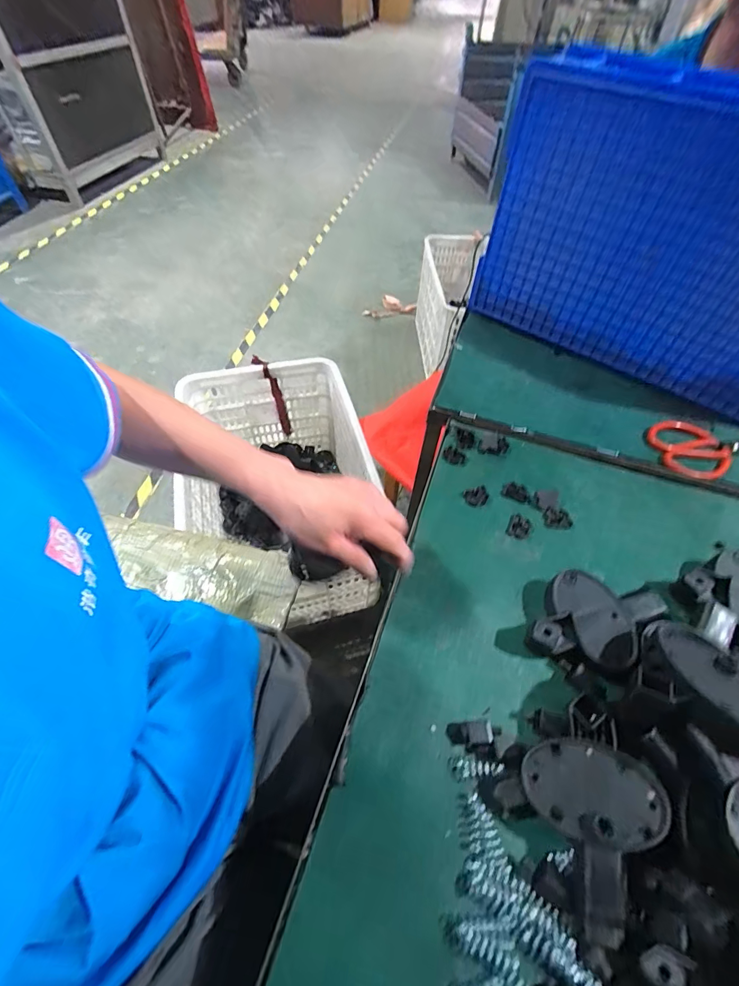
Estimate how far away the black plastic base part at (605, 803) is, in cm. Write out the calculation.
Endpoints: (520, 769), (671, 820)
Real span: about 12.1 cm
Span in the image = sqrt((671 - 520)^2 + (820 - 769)^2) = 159 px
Focal length: about 400 px
Depth = focal length * real span / span in the image = 400 * 12.1 / 159 = 30.4 cm
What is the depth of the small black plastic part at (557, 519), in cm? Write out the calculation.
Endpoints: (543, 521), (572, 521)
Real span: about 3.7 cm
Span in the image = 572 - 543 = 29 px
Depth = focal length * real span / span in the image = 400 * 3.7 / 29 = 51.0 cm
